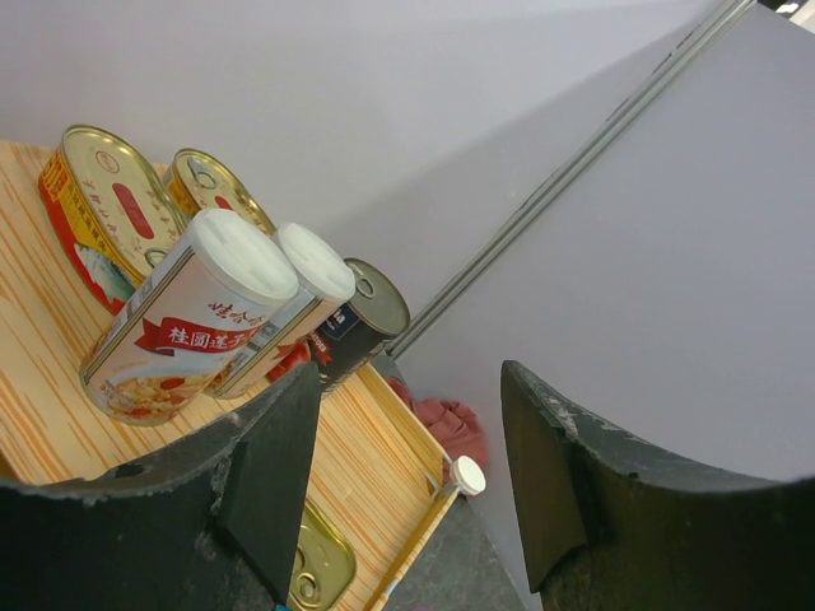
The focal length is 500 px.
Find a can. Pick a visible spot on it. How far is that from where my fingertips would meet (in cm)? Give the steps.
Where the fingertips would meet: pixel (407, 368), depth ≈ 14.9 cm
Can: pixel (224, 276), depth ≈ 24.3 cm
Forward = object depth − fingertip depth = 24.3 − 14.9 = 9.4 cm
Right of the fingertips ≈ -9.1 cm
Down from the fingertips ≈ -3.3 cm
Total distance = √(forward² + right² + down²) = √(9.4² + (-9.1)² + (-3.3)²) = 13.5 cm
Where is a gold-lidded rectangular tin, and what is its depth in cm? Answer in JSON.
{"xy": [199, 181], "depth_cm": 42.8}
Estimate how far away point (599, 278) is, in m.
0.941
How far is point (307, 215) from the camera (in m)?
0.742
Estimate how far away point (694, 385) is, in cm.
82.9
